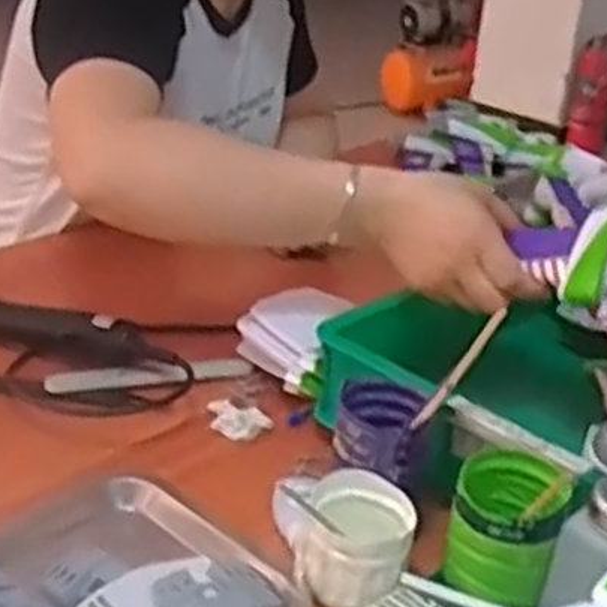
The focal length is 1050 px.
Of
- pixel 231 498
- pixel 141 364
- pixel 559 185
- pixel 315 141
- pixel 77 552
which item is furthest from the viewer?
pixel 315 141

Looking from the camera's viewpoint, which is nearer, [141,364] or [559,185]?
[141,364]

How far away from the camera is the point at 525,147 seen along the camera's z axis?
133.7cm

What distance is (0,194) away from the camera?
113.6cm

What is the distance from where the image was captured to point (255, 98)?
45.61 inches

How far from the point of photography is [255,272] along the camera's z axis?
1083mm

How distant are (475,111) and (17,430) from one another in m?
0.838

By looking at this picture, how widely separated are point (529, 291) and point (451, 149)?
592 millimetres

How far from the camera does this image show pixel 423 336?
32.34 inches

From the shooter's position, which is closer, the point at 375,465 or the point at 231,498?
the point at 375,465

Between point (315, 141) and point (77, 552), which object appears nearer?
point (77, 552)

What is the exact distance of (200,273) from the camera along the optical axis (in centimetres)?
107.1

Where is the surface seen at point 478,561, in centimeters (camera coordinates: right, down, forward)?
(10.1, 15.0, 62.1)

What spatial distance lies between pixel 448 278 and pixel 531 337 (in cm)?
21.3

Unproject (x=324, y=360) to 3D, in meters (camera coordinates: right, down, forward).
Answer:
(0.015, 0.043, 0.793)

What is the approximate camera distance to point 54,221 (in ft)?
3.596

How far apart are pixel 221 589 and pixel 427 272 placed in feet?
0.925

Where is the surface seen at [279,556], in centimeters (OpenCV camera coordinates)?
(-1.6, 16.7, 69.5)

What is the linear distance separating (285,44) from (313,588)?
0.699 meters

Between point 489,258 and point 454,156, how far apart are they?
595 millimetres

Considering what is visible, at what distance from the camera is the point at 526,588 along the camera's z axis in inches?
24.21

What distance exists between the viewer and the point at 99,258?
112.0 cm

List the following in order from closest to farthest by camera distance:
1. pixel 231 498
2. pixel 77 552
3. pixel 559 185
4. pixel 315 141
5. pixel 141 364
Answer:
1. pixel 77 552
2. pixel 231 498
3. pixel 141 364
4. pixel 559 185
5. pixel 315 141
